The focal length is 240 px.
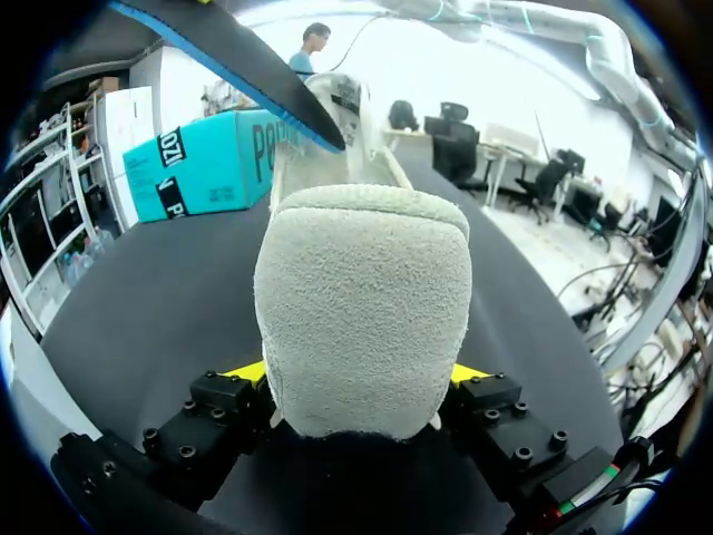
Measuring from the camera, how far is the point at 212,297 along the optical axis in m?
0.181

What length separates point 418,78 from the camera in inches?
85.21

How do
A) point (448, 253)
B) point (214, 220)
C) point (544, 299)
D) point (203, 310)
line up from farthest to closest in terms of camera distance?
point (214, 220) → point (544, 299) → point (203, 310) → point (448, 253)

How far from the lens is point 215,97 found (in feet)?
6.905

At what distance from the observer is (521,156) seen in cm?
217.1

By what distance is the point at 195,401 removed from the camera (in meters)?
0.061

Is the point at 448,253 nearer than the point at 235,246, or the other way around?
the point at 448,253

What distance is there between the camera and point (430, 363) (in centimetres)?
6.3

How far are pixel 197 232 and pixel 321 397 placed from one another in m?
0.321

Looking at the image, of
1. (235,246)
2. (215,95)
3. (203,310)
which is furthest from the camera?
(215,95)

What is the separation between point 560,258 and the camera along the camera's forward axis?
1.774m

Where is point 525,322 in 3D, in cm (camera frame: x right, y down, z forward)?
(14.5, 4.2, 16.5)

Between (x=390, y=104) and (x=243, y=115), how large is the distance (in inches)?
115.92

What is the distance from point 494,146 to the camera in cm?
231.7

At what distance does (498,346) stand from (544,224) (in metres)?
3.389

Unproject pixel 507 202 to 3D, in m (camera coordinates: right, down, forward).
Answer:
(2.155, -1.042, 2.802)

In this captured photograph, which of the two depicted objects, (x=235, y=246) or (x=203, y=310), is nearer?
(x=203, y=310)

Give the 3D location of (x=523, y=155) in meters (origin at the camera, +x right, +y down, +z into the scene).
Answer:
(2.164, -1.563, 2.242)

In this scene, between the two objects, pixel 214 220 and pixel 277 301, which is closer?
pixel 277 301

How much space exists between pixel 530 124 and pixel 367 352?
424.1 centimetres

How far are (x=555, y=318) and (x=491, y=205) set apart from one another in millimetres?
2965

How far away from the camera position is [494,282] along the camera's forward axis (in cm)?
20.8

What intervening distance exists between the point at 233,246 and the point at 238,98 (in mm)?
3271
